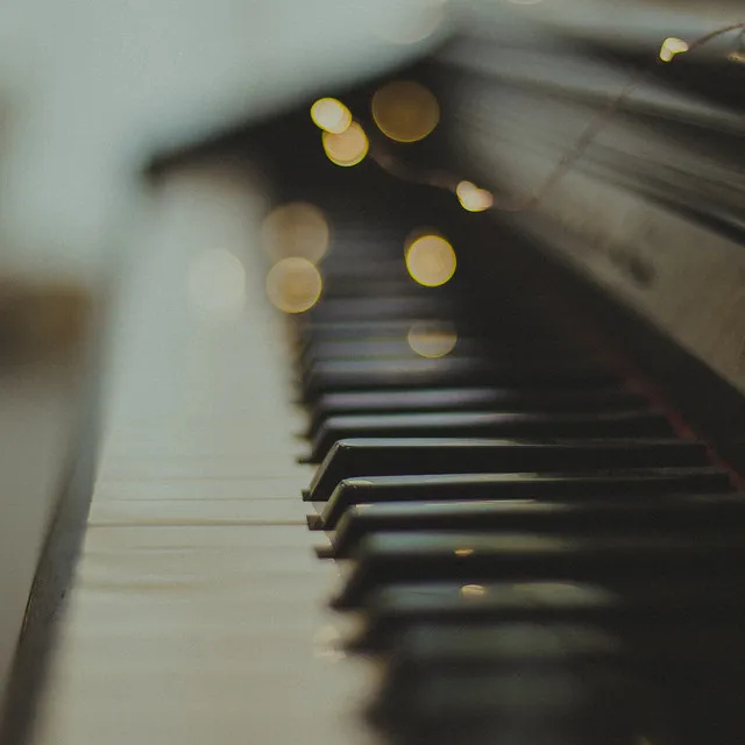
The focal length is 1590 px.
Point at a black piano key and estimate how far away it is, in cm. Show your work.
Location: (519, 487)
Endpoints: (331, 497), (729, 480)
Size in pixels = √((729 − 331)² + (497 − 480)²) = 398 px
True size ≈ 9.0 cm
Depth = focal length × true size ÷ size in pixels = 1590 × 9.0 ÷ 398 = 36.0 cm
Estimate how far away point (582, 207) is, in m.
0.47
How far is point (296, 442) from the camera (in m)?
0.40
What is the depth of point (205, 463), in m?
0.38
